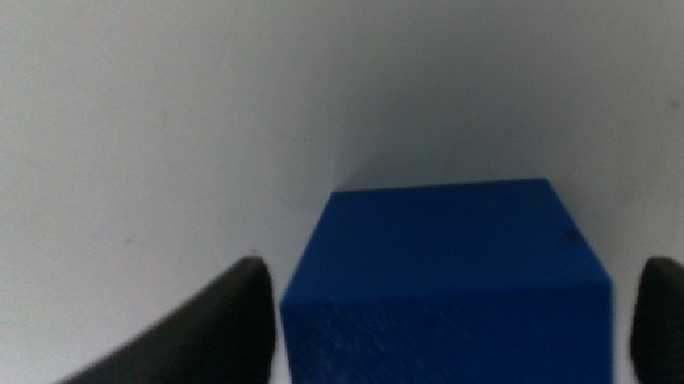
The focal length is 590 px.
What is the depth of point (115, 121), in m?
0.146
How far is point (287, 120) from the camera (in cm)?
14.5
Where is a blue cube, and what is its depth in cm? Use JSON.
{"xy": [447, 280], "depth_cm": 10.4}
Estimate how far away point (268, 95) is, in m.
0.144
